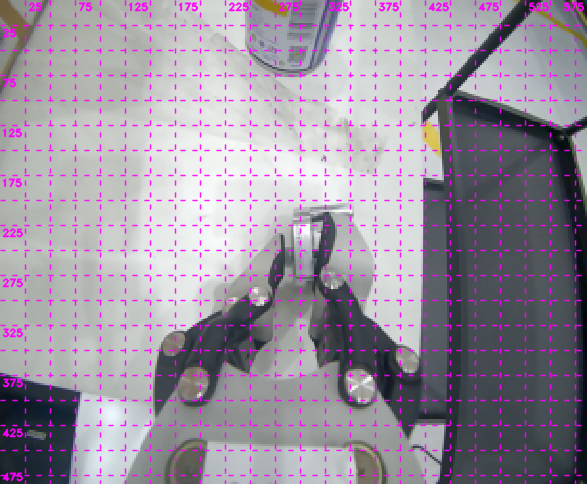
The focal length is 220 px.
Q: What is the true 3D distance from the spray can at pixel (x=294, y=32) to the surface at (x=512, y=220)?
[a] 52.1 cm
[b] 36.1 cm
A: a
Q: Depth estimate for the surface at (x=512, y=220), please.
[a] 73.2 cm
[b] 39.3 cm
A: b
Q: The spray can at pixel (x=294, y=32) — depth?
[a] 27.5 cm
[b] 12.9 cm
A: b
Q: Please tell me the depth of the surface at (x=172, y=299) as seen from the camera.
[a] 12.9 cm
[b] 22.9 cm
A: a
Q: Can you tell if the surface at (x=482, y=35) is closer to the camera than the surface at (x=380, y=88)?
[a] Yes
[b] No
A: b
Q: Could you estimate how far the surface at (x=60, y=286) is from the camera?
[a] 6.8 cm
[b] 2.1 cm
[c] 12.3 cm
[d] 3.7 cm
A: c
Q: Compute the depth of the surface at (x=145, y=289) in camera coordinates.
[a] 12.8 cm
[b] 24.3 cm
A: a
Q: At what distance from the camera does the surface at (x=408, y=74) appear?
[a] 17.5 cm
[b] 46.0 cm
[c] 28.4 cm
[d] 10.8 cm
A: a
